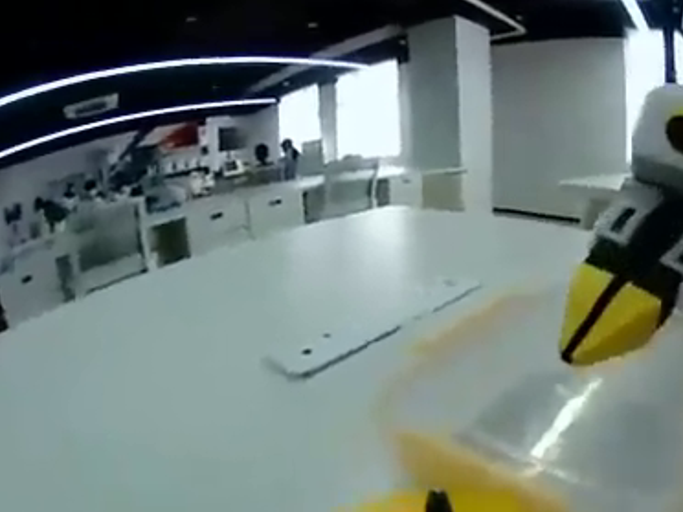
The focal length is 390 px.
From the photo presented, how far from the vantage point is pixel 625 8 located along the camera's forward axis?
2869 mm

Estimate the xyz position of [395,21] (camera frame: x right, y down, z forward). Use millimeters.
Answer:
(502, -3060, 4319)

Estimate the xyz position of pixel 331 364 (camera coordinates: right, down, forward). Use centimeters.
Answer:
(-1.1, 9.5, 33.5)

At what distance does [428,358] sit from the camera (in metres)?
0.32

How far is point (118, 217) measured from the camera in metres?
1.77

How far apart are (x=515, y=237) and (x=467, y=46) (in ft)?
14.20

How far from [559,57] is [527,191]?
199.3 centimetres

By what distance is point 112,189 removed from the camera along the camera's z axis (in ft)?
17.38

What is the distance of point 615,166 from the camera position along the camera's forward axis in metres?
3.83

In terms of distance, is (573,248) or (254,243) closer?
(573,248)

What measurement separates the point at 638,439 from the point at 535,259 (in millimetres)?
428

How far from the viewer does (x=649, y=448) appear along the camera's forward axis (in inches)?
6.21

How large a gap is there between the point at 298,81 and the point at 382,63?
1.80 meters

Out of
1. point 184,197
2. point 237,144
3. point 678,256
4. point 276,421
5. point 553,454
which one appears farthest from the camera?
point 237,144

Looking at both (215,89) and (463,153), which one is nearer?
(463,153)

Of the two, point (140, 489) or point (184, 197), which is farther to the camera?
point (184, 197)

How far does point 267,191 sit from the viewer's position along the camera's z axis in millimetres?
2606

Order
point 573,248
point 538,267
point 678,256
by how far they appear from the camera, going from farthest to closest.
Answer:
point 573,248 → point 538,267 → point 678,256

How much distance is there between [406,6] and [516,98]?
202.3 cm

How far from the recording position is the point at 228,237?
2283mm

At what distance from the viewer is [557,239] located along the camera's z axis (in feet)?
2.22

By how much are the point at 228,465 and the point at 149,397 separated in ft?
0.45

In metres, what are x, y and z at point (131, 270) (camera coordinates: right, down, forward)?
(-1.142, 0.036, 1.860)
